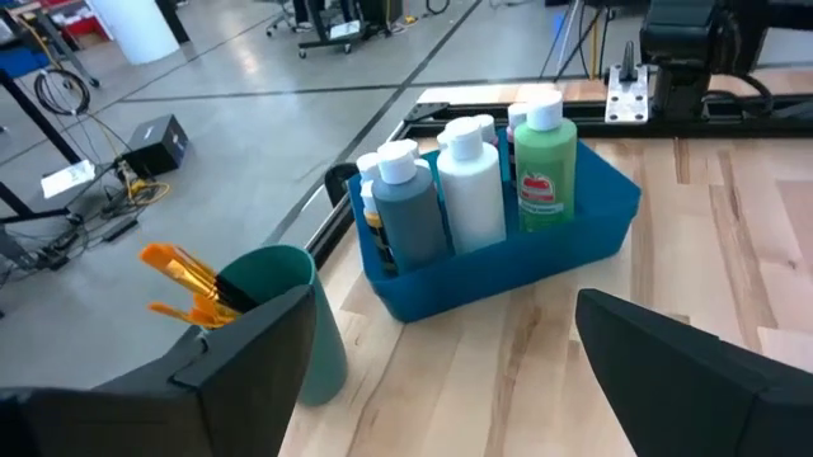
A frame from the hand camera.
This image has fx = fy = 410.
The grey-blue bottle at column 404, row 210 is placed, relative to the green bottle at column 545, row 166, to the left in this shot.
In image terms, the vertical direction the teal cup must move to reach the white bottle at column 470, row 191 is up.
In this photo, the way the teal cup must go, left or right, to reach the green bottle at column 545, row 166 is right.
To reach the white bottle at column 470, row 191, the teal cup would have to move horizontally in the image, toward the right.
The vertical direction in the picture that takes the teal cup to the grey-blue bottle at column 404, row 210 is up.
Sliding the green bottle at column 545, row 166 over to the teal cup would move it in the image in this vertical direction: down.
